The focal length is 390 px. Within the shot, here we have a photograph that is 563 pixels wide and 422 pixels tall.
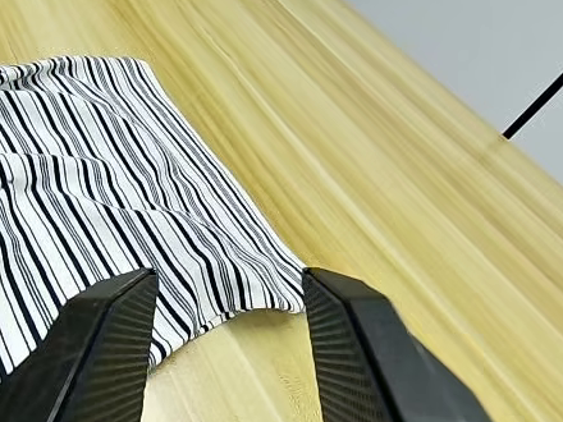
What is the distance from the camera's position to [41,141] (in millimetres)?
276

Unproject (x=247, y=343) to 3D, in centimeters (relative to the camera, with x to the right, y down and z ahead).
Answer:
(-2.1, 8.2, 23.3)

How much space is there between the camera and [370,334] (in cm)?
6.7

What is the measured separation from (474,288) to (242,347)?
0.263 meters

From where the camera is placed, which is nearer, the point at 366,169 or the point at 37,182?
the point at 37,182

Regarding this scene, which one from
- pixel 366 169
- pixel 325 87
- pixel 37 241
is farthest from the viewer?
pixel 325 87

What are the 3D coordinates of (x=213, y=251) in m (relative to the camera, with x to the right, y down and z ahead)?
(-0.043, 0.025, 0.238)

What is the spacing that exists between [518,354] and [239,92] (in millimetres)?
383

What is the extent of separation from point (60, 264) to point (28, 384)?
0.182 metres

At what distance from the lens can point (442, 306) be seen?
1.148 ft

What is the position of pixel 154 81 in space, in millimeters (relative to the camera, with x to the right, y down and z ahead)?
(-127, -128, 389)

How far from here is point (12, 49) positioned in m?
0.337

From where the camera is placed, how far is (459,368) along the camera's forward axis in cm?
30.3

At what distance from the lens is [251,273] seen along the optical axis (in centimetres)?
24.0

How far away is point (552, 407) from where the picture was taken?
32.0 centimetres

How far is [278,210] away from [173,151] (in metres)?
0.104

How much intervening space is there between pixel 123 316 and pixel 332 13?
942mm

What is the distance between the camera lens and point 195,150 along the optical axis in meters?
0.346

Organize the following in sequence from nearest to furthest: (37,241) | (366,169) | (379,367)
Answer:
(379,367) < (37,241) < (366,169)

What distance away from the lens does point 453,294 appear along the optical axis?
1.212ft

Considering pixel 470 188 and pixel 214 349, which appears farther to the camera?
pixel 470 188

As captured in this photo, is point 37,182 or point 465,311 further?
point 465,311

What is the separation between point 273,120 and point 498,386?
1.086 ft
